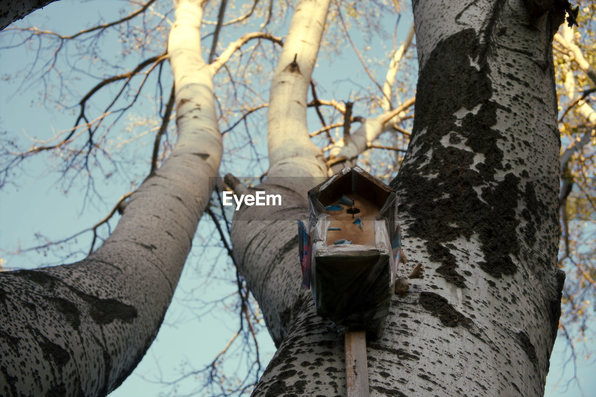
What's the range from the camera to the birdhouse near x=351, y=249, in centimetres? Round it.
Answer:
111
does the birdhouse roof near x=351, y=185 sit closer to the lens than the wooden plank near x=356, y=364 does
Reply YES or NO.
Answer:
NO
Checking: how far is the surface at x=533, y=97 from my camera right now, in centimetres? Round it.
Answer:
174
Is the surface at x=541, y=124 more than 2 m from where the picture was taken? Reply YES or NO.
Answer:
NO
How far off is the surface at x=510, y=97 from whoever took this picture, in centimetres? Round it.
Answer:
171
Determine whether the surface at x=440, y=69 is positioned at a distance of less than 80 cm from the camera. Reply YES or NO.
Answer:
NO
